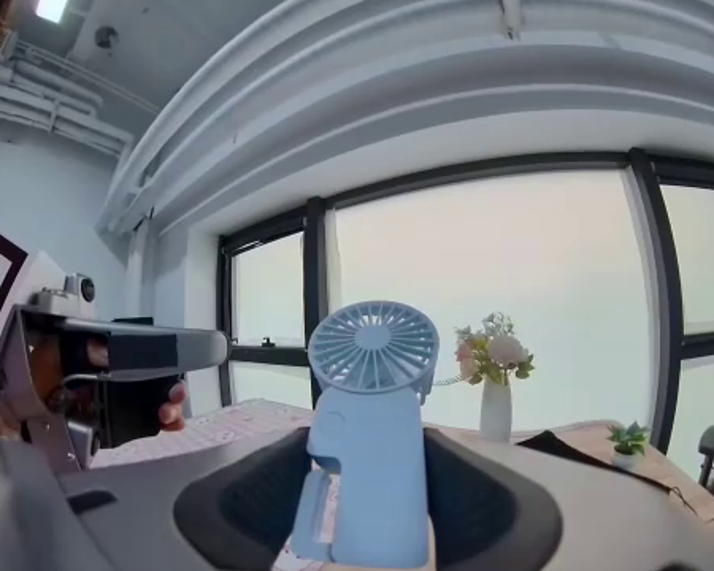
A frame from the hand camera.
(1) Checking: how far is the fan at (370, 463) from my camera right now? (Unit: centimetres)
Solution: About 7.2 cm
(2) Who's farther from the camera here, point (579, 226) or point (392, 489)?
Solution: Point (579, 226)
(3) is the camera less than 60 cm away from point (529, 292)
True or false?
Solution: False
(4) Tell me the distance from the camera to point (430, 233). (Unit: centimetres)
Solution: About 113.7 cm
